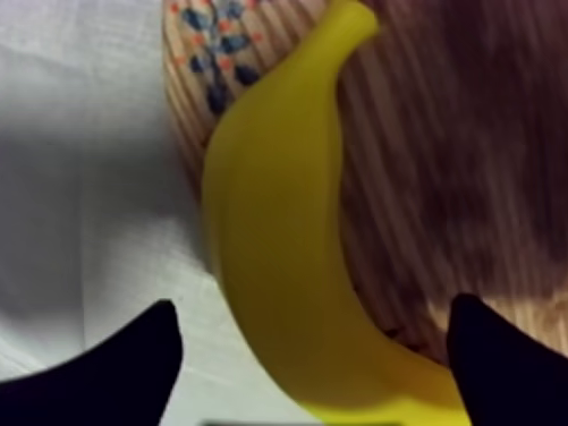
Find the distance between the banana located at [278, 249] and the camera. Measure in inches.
3.9 inches
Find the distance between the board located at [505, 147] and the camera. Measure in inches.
4.3 inches
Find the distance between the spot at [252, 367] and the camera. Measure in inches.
7.4 inches
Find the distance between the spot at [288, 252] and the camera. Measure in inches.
3.9 inches
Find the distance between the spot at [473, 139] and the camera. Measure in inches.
4.4 inches
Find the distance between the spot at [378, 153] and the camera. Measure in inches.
4.6 inches
